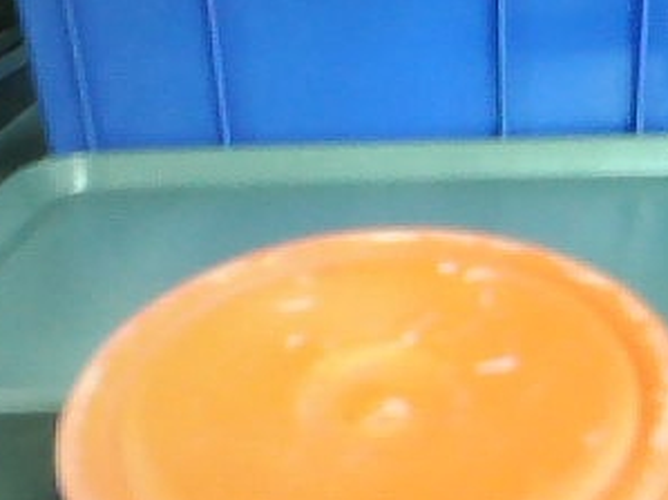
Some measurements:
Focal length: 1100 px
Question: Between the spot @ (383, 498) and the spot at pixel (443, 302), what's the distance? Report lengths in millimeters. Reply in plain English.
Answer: Roughly 24 millimetres.

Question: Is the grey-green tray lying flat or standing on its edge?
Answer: Lying flat

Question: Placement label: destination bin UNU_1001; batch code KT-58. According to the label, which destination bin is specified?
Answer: The specified destination bin is UNU_1001.

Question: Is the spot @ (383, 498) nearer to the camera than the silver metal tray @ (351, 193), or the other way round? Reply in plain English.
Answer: Going with the spot @ (383, 498).

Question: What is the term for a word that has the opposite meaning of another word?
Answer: A word that has the opposite meaning of another word is called an antonym.

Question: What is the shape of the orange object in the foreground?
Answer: The orange object is round.

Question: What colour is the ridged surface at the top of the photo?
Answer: Blue

